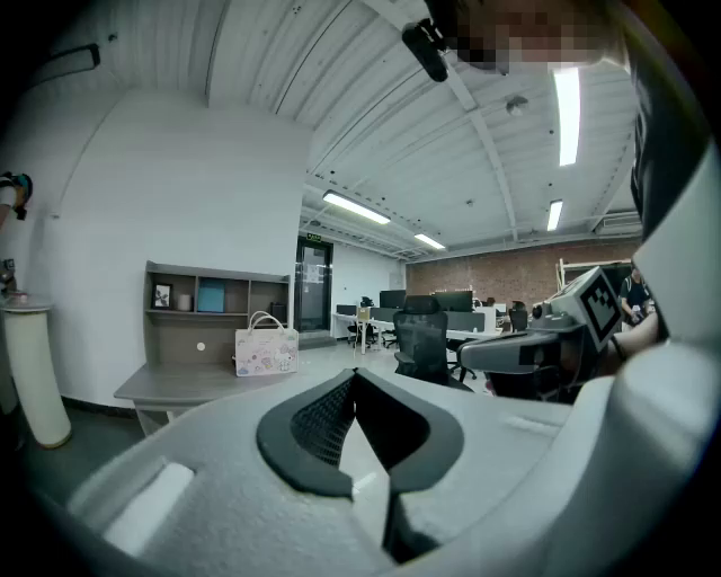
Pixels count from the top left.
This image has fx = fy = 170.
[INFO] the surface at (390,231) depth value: 4.19 m.
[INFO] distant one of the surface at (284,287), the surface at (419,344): The surface at (419,344).
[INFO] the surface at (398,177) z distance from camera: 2.21 m.
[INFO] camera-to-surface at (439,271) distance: 5.22 m.
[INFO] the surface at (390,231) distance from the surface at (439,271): 2.32 m.
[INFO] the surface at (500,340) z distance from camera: 0.12 m.
